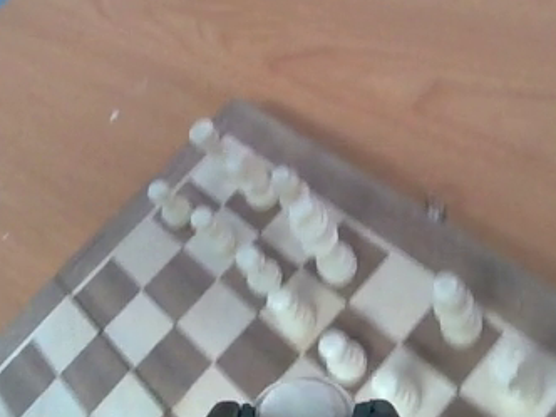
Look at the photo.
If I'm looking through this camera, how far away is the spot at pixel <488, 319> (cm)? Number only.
26.3
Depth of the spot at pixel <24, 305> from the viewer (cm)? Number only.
35.9
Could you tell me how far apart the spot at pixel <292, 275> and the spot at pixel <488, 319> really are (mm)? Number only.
91
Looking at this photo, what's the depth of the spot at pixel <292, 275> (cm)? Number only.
30.7
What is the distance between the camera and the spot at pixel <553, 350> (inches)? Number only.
9.7
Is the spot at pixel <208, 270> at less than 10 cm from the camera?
No.
